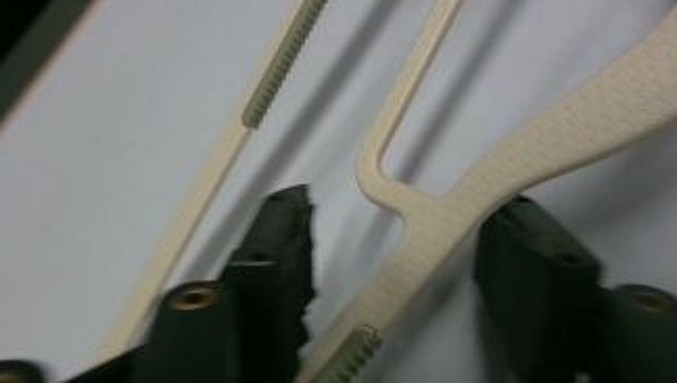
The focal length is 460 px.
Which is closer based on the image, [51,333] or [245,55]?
[51,333]

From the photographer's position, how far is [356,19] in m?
0.20

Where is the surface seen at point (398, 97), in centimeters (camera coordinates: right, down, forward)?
(1.6, -2.5, 12.3)

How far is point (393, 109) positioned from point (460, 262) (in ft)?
0.14

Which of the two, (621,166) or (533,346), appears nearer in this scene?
(533,346)

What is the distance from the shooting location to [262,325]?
7.9 centimetres

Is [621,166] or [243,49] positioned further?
[243,49]

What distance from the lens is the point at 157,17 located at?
30.7 centimetres

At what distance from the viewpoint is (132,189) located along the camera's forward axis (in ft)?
0.70

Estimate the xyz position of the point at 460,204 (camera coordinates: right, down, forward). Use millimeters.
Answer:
(23, 2, 85)

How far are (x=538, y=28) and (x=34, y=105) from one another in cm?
35.0

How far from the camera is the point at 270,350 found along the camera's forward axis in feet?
0.26

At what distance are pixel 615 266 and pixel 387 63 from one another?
106 millimetres

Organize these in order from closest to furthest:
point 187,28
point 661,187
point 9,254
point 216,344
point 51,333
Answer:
point 216,344, point 661,187, point 51,333, point 9,254, point 187,28

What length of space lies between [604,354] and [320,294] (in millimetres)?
83

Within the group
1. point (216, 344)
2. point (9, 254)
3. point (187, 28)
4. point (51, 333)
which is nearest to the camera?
point (216, 344)

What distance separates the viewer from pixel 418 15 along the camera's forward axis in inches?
6.91

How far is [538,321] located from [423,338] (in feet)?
0.15

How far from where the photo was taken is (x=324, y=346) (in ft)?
0.29

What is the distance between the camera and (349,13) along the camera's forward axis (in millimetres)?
199

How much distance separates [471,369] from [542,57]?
0.309ft

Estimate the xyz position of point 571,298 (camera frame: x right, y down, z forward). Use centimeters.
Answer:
(3.5, 1.6, 6.7)

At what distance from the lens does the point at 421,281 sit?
0.09 m
